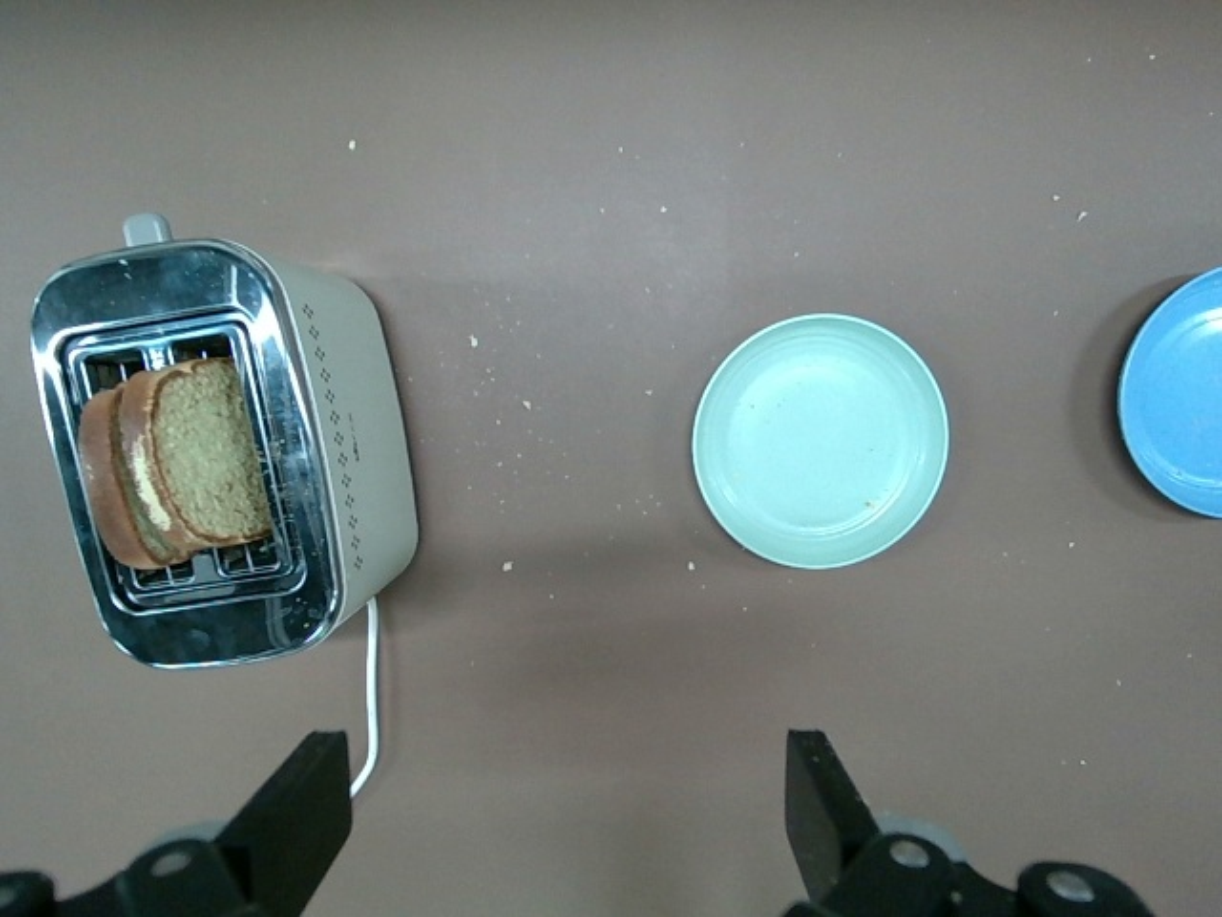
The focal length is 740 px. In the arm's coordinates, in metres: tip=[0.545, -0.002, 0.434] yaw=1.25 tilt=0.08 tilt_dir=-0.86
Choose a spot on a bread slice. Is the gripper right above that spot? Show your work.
Bread slice: pixel (184, 421)
Where the gripper would land: (626, 460)
Gap right in the picture ≈ -0.232 m
Gap up in the picture ≈ 0.056 m
Picture right, in the arm's axes = (cos(yaw), sin(yaw)) = (cos(1.25), sin(1.25)) = (0.315, 0.949)
Picture up, in the arm's axes = (-sin(yaw), cos(yaw)) = (-0.949, 0.315)
Move = gap right × picture right + gap up × picture up = -0.232 × (0.315, 0.949) + 0.056 × (-0.949, 0.315) = (-0.126, -0.203) m
Target = tip + move = (0.545, -0.002) + (-0.126, -0.203) = (0.419, -0.205) m
Distance to move = √((-0.126)² + (-0.203)²) = 0.239 m
Lined up (within 0.02 m)? 0.239 ≥ 0.02, so no
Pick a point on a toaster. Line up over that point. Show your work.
Toaster: pixel (163, 300)
Where the gripper would land: (626, 460)
Gap right in the picture ≈ -0.251 m
Gap up in the picture ≈ 0.122 m
Picture right, in the arm's axes = (cos(yaw), sin(yaw)) = (cos(1.25), sin(1.25)) = (0.315, 0.949)
Picture up, in the arm's axes = (-sin(yaw), cos(yaw)) = (-0.949, 0.315)
Move = gap right × picture right + gap up × picture up = -0.251 × (0.315, 0.949) + 0.122 × (-0.949, 0.315) = (-0.195, -0.200) m
Target = tip + move = (0.545, -0.002) + (-0.195, -0.200) = (0.350, -0.202) m
Distance to move = √((-0.195)² + (-0.200)²) = 0.279 m
Lined up already (within 0.02 m)? 0.279 ≥ 0.02, so no
